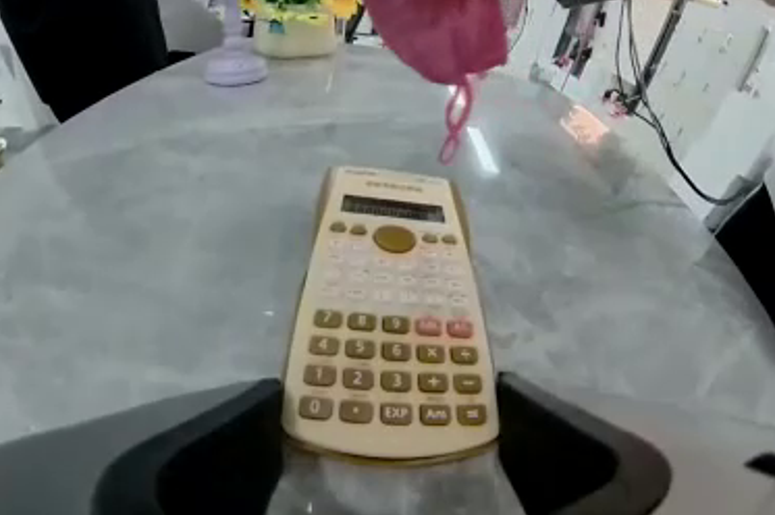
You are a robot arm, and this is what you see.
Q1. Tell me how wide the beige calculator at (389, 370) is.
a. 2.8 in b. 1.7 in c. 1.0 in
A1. a.

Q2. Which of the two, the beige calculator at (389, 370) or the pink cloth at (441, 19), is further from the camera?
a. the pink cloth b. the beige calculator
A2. a.

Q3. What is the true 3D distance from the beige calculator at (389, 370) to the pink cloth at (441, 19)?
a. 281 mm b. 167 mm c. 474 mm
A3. b.

